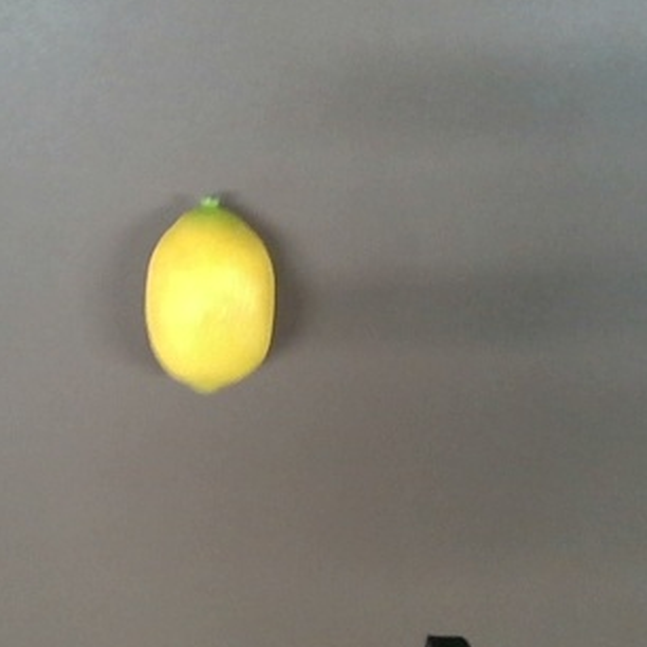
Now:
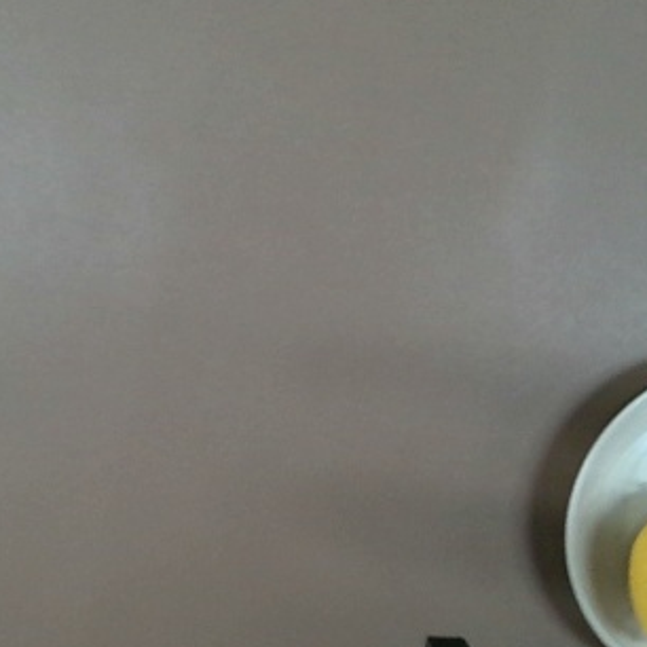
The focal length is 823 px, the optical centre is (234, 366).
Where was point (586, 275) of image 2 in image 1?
out of view
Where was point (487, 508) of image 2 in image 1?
out of view
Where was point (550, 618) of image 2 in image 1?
out of view
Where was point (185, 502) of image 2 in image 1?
[436, 264]
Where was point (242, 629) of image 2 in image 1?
[517, 386]
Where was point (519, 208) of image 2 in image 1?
out of view
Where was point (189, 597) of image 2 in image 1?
[455, 366]
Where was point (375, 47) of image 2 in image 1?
out of view
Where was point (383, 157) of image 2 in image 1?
out of view
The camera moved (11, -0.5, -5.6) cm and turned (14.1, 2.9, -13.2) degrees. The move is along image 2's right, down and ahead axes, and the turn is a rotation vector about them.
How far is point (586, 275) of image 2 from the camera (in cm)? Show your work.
Same point in image 1: out of view, so can't triangulate
Estimated depth: about 46.9 cm
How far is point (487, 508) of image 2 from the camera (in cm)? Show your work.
Same point in image 1: out of view, so can't triangulate
Estimated depth: about 48.6 cm
